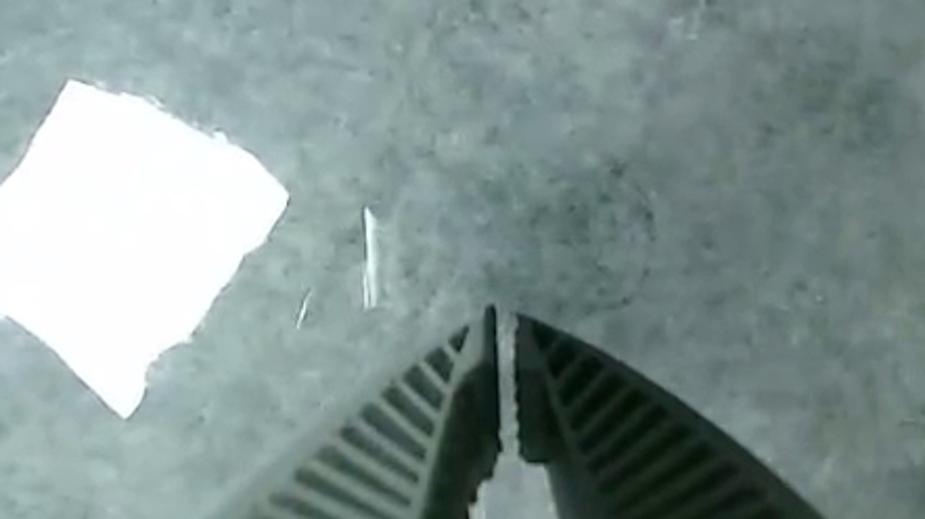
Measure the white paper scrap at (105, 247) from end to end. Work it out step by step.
Physical span ~ 3.9 cm
Edge pixels: (41, 341), (190, 125)
Apparent span = sqrt((190 - 41)**2 + (341 - 125)**2) = 262 px
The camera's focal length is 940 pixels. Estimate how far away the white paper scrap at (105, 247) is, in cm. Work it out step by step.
Distance = focal length * physical span / apparent span = 940 * 3.9 / 262 = 14.0 cm
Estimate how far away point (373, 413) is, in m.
0.105
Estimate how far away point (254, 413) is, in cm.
14.3
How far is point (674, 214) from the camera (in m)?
0.143
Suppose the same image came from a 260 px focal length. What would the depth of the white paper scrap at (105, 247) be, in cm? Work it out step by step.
Distance = focal length * physical span / apparent span = 260 * 3.9 / 262 = 3.9 cm
